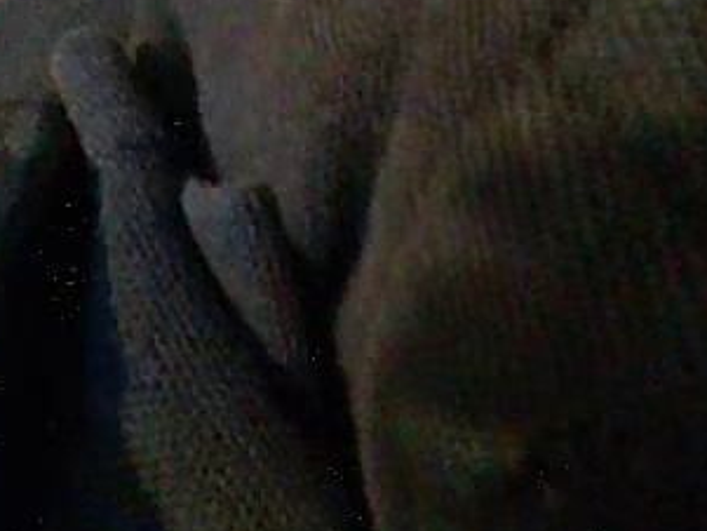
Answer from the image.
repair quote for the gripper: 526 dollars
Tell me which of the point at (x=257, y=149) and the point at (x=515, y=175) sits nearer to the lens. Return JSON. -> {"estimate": "point at (x=515, y=175)"}
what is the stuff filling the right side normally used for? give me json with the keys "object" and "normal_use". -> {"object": "brownish ribbed knit fabric", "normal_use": "making warm clothing"}
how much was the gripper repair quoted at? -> the gripper repair was quoted at 526 dollars.
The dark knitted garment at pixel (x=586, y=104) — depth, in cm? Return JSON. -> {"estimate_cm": 5.7}
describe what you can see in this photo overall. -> it's a very dark, grainy close-up of knitted fabric. on the left there's a greyish knit piece with narrow, finger-like shapes sticking up, and on the right a big brownish ribbed piece fills much of the view. the far left is almost black with a bluish tint.
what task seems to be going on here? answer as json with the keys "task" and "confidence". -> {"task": "unclear, possibly handling knitted clothing or fabric", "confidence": "low"}
